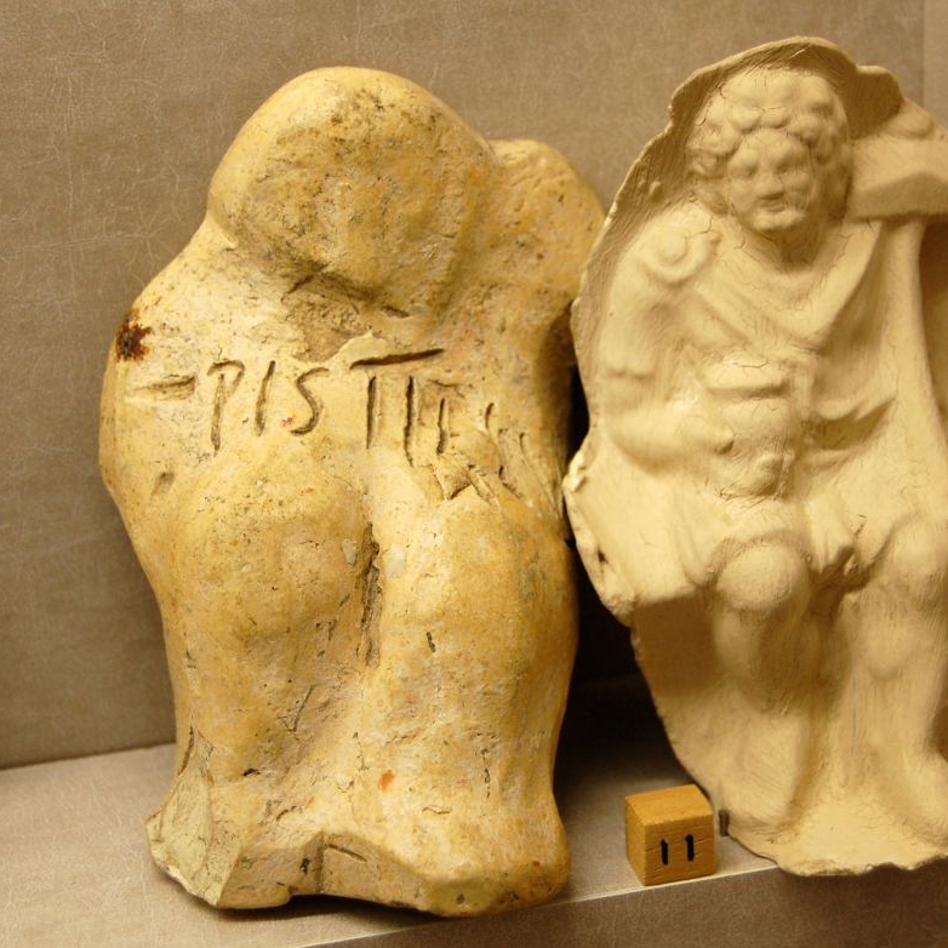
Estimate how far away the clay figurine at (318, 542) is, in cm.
61.2
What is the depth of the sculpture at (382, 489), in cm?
61.2
